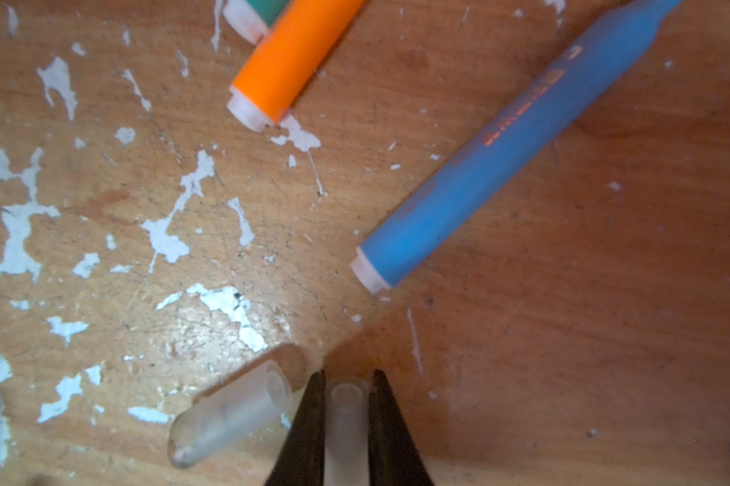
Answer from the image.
Question: If a divider were set up midway between the blue pen located at (615, 42) and the orange pen located at (280, 67), which compartment would the orange pen located at (280, 67) end up in, from the camera's view: right or left?
Answer: left

Question: If the blue pen located at (615, 42) should be pushed toward the orange pen located at (280, 67), do the fingers go on its right or left side in the camera image?
Answer: right

